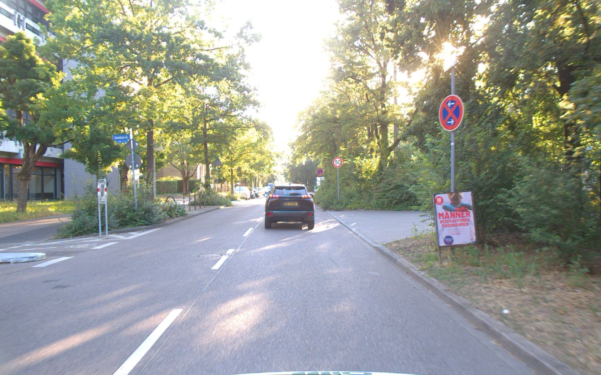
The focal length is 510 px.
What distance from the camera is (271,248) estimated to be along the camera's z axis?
12.4 metres

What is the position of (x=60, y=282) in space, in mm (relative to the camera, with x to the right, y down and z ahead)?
(-4128, 1577, 8509)

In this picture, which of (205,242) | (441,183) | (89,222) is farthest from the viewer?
(89,222)

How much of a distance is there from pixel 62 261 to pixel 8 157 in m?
31.5

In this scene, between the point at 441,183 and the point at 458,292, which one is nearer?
the point at 458,292

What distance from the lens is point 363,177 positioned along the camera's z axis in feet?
103

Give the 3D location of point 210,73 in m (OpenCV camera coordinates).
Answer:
(-4.27, -4.76, 22.79)

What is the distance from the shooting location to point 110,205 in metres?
17.7

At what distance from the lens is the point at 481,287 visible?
22.5 ft

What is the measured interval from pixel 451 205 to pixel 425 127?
4.03m

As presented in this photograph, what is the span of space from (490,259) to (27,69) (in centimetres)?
2362

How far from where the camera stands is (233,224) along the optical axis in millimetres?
19969

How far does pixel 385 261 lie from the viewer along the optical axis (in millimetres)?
10555

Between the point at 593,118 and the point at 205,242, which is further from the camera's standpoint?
the point at 205,242

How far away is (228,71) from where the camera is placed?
21029 mm

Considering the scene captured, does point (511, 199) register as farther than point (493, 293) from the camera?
Yes

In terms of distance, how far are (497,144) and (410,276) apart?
4.39 meters

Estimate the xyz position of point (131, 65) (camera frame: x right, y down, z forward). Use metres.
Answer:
(-8.13, -5.33, 23.65)

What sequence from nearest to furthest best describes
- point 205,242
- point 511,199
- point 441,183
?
1. point 511,199
2. point 441,183
3. point 205,242

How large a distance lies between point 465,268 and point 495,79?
324 cm

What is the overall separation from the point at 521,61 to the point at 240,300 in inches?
232

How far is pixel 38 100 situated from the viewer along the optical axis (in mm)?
23100

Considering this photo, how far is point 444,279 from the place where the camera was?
7.66 m
